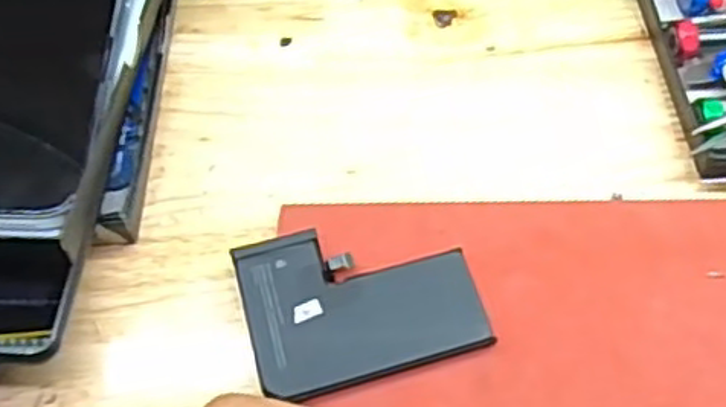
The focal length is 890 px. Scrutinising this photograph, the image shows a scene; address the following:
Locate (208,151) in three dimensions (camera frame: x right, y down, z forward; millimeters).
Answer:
(-60, -21, 352)

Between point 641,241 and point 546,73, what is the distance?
8.9 centimetres

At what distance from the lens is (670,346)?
29.5 cm

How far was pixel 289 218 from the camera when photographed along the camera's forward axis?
0.326 metres

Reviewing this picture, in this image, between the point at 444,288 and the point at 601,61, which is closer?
the point at 444,288

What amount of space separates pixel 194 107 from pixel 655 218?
185mm

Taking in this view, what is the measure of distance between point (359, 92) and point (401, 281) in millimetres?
90

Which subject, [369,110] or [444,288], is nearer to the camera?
[444,288]

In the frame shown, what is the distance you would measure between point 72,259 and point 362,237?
97mm

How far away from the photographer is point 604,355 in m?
0.294

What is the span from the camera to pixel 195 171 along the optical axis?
0.348 meters

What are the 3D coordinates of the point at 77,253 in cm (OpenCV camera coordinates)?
(-9.3, 1.6, 29.7)

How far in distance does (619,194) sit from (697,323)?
0.192 ft

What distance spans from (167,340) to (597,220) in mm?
157

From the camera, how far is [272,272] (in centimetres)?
30.9

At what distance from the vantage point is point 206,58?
0.376m

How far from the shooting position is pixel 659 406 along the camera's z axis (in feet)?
0.937

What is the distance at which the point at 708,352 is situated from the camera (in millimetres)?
294

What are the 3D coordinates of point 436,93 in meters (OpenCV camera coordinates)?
(0.031, -0.045, 0.359)

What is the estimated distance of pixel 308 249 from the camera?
0.315 meters
